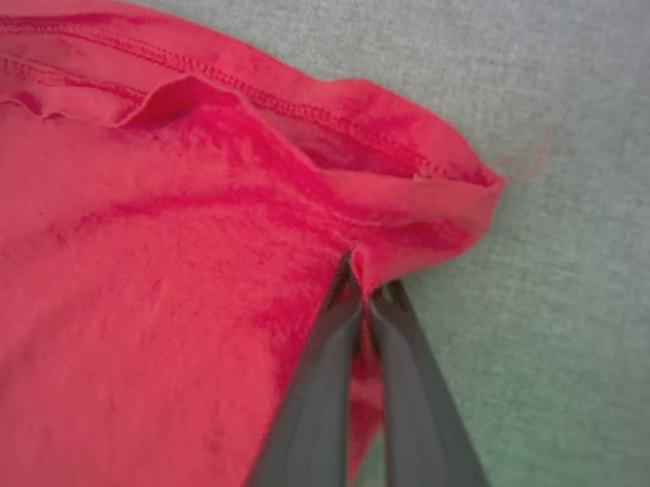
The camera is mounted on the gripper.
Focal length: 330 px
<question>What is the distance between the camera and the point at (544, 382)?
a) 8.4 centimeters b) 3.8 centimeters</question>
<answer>a</answer>
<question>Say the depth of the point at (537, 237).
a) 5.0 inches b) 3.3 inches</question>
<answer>b</answer>
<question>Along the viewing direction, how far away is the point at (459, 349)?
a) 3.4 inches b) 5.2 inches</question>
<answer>a</answer>
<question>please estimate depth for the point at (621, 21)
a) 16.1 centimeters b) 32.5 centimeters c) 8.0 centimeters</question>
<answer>c</answer>
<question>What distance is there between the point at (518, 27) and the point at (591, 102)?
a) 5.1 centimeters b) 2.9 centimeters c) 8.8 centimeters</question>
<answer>b</answer>
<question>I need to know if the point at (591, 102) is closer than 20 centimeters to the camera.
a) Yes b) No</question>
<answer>a</answer>
